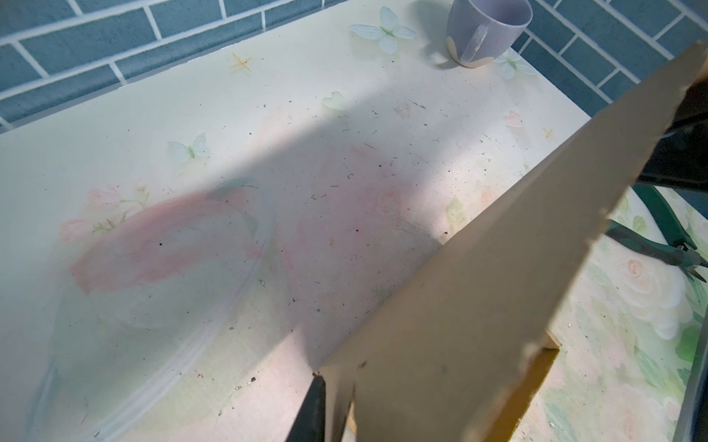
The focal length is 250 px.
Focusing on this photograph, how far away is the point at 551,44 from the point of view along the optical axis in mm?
493

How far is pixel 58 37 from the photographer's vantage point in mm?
262

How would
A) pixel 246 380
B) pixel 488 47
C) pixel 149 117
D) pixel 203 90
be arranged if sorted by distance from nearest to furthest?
pixel 246 380 → pixel 149 117 → pixel 203 90 → pixel 488 47

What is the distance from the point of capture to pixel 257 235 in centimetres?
27.1

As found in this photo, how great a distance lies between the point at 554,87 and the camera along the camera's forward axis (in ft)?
1.537

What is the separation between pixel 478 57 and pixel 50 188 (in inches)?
22.85

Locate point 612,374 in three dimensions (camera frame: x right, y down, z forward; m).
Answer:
(0.320, 0.147, 0.294)

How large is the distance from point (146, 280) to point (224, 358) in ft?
0.340

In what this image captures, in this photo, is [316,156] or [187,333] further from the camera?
[316,156]

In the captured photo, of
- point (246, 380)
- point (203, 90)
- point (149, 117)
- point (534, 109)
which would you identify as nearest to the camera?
point (246, 380)

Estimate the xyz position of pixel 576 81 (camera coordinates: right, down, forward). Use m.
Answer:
(0.463, -0.299, 0.496)

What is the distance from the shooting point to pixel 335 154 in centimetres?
32.5

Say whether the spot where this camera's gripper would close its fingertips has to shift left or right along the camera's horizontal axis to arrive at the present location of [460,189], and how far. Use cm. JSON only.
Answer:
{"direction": "right", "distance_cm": 16.1}

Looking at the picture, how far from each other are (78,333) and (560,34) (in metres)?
0.826

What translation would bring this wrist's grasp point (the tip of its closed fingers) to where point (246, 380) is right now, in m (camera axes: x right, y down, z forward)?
(-0.088, 0.067, 0.132)

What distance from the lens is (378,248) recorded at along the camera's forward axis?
29.2cm

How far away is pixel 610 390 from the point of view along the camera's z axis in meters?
0.287

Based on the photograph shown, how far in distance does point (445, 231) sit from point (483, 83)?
293 millimetres

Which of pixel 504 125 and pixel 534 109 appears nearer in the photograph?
pixel 504 125

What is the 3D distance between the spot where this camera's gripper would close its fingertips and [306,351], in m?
0.160

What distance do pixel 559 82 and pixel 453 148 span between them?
0.367 m

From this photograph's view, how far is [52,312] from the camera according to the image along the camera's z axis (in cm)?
21.7

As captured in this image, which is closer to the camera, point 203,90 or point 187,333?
point 187,333

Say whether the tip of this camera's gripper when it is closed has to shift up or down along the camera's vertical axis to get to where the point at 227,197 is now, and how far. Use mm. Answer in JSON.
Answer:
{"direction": "up", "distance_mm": 97}

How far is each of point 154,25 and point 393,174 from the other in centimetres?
34.5

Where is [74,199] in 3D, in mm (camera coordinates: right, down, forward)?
(-272, -41, 250)

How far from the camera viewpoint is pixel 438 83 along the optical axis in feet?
1.340
